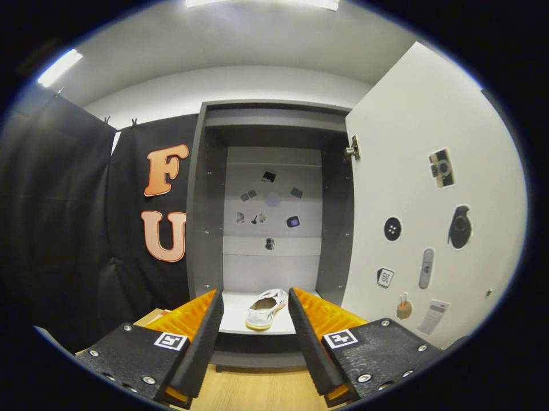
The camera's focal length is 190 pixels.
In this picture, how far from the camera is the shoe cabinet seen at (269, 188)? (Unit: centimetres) 67.4
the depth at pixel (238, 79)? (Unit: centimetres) 121.4
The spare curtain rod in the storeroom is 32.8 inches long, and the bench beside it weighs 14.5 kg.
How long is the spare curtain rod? 32.8 inches
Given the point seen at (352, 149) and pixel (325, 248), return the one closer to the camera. point seen at (352, 149)
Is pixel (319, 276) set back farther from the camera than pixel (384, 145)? Yes.
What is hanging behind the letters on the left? A black cloth or curtain is hanging behind them.
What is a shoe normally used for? It is worn on the foot to protect it when walking.
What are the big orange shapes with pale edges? Letters, F and U
